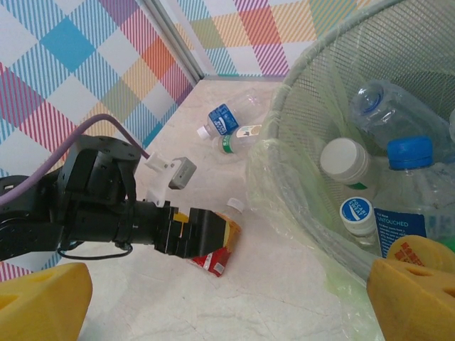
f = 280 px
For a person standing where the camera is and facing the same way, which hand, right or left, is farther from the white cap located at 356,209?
left
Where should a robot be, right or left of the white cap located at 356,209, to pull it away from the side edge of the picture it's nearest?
left
